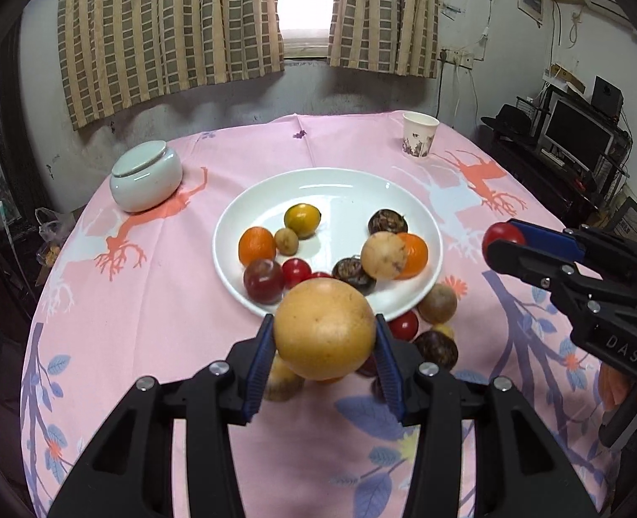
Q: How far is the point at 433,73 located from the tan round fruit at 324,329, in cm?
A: 113.9
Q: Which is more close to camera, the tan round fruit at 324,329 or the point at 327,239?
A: tan round fruit at 324,329
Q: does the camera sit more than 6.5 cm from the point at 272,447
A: yes
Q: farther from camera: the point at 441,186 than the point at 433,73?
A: no
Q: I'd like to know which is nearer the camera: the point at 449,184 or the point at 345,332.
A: point at 345,332
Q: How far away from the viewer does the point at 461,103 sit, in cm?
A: 98.1
